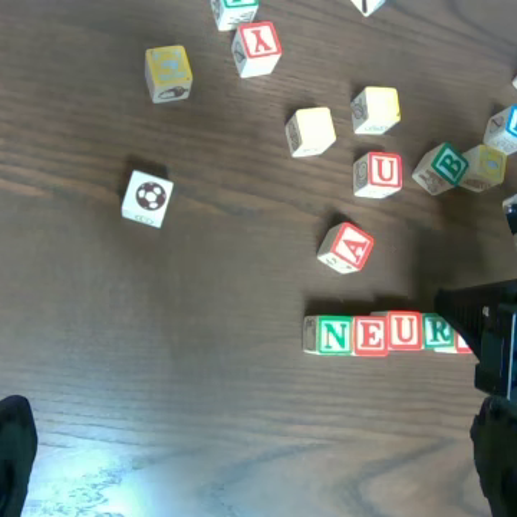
1. Hey, how wide's the red-faced cube at <379, 165> in centimeters?
3.9cm
2. open gripper how much for the yellow-faced cube at <168, 72> in centimeters?
3.4cm
3. What's the range from the camera to the red-faced cube at <379, 165> in centimeters?
38.9cm
